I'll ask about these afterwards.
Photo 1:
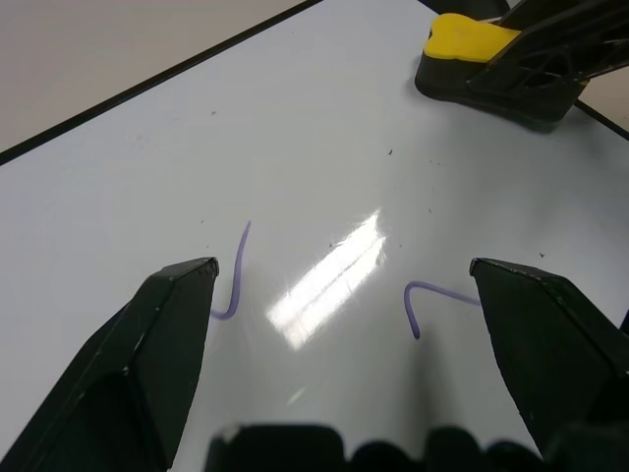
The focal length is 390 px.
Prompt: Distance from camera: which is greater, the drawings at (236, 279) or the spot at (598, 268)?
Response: spot at (598, 268)

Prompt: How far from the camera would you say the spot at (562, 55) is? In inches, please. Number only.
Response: 5.3

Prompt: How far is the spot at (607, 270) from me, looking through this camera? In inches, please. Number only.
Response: 5.8

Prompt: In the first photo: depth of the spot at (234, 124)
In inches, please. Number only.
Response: 6.1

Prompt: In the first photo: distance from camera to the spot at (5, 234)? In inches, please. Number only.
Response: 4.8

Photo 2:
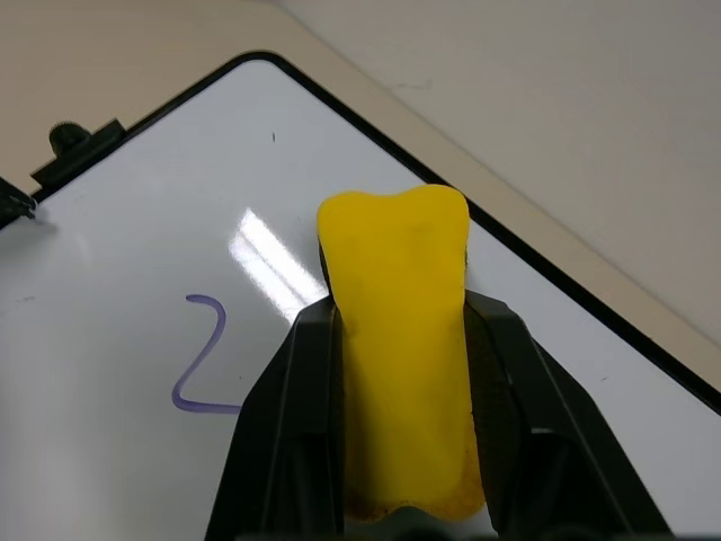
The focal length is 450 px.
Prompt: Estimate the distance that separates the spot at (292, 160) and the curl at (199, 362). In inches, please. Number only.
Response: 2.7

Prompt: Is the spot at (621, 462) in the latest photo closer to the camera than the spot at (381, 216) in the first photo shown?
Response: yes

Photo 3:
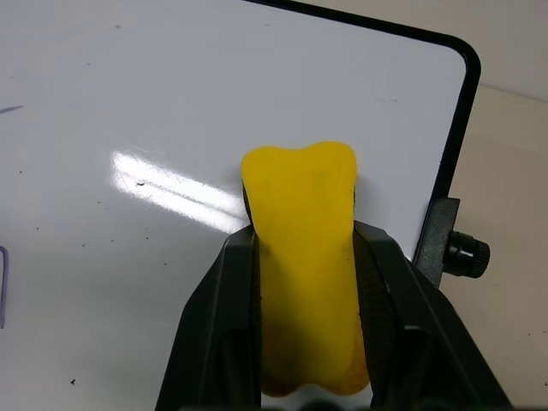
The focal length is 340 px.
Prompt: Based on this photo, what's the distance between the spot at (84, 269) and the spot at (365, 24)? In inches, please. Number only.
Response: 5.8

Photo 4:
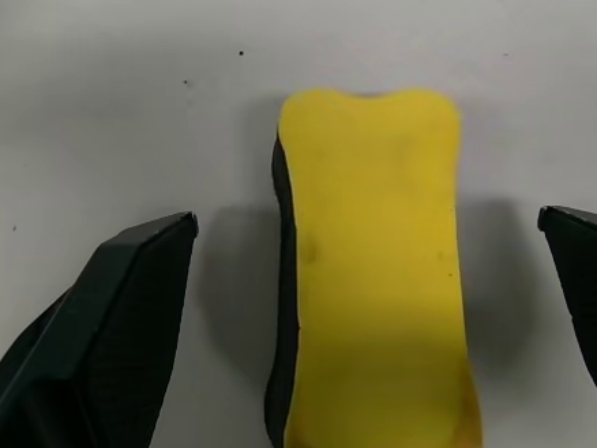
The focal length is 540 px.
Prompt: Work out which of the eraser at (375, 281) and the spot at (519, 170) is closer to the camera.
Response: eraser at (375, 281)

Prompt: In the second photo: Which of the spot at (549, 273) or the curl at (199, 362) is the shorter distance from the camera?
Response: curl at (199, 362)

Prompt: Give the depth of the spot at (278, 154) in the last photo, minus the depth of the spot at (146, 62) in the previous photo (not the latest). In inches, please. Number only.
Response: -1.3

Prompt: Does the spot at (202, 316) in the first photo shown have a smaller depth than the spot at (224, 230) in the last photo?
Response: yes

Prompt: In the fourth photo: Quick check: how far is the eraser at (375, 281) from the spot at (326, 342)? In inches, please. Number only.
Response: 0.5

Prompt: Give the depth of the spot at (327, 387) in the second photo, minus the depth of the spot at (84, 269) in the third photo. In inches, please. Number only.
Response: -2.2

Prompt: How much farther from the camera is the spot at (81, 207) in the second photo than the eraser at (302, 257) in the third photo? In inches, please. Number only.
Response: 1.9

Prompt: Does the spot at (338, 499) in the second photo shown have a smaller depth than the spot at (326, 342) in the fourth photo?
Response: yes

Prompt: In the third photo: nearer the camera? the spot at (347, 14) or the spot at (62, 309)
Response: spot at (62, 309)

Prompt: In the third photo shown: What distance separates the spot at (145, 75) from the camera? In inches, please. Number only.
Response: 5.6

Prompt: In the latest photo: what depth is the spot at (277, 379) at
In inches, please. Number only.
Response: 4.1

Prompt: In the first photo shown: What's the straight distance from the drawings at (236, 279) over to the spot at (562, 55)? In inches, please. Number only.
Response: 5.4

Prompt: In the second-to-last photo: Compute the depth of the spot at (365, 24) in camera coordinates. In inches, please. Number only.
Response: 5.5

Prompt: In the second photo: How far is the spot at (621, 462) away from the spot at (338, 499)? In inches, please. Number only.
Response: 1.6

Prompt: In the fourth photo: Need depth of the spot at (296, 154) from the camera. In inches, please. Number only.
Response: 4.1

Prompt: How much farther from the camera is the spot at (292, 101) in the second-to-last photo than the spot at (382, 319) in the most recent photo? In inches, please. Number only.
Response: 1.6

